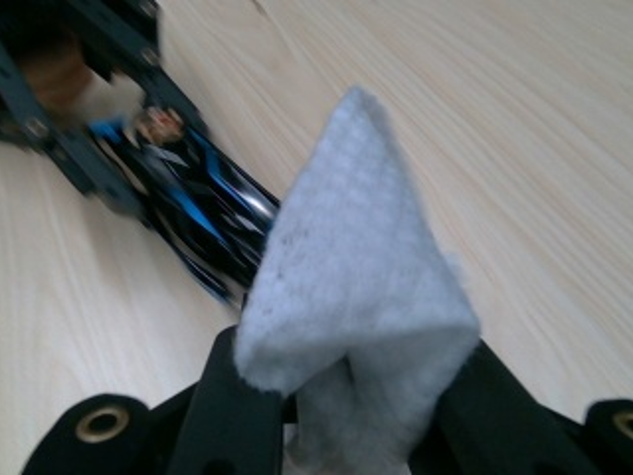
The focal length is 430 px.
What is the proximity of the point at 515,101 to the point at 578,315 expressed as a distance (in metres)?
0.139

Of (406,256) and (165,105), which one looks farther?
(165,105)

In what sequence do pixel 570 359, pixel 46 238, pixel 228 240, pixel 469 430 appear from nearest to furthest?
pixel 469 430, pixel 228 240, pixel 570 359, pixel 46 238

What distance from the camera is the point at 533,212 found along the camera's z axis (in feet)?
0.737

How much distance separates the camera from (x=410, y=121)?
0.260 metres

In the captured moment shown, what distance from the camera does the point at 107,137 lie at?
0.532 ft

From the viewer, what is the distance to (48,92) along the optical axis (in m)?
0.202

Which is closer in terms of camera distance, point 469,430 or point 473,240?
point 469,430

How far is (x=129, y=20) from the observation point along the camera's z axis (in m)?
0.177

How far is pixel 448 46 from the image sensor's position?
0.302m

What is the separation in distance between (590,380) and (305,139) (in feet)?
0.581

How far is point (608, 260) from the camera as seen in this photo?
0.210 m

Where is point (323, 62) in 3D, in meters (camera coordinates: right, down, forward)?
(0.004, -0.119, 0.292)

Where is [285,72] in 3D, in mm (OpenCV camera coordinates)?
(-21, -110, 286)

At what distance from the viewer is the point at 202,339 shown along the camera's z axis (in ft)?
0.602

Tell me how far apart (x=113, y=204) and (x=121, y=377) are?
72 millimetres

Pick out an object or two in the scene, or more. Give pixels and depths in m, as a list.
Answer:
- folded white wipe (357,287): 0.062 m

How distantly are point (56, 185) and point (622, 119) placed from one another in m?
0.326
